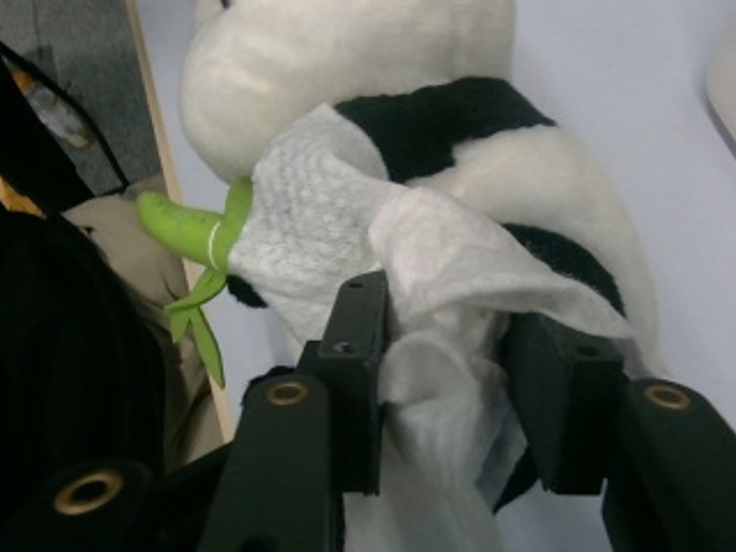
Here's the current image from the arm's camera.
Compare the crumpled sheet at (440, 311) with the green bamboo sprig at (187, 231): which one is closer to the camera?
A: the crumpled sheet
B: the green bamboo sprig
A
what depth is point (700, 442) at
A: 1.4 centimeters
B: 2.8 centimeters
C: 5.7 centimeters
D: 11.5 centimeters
C
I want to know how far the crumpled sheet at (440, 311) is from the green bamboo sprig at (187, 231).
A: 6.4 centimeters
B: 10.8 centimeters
B
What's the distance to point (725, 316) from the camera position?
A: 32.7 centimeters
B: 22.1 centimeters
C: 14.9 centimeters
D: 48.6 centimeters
B
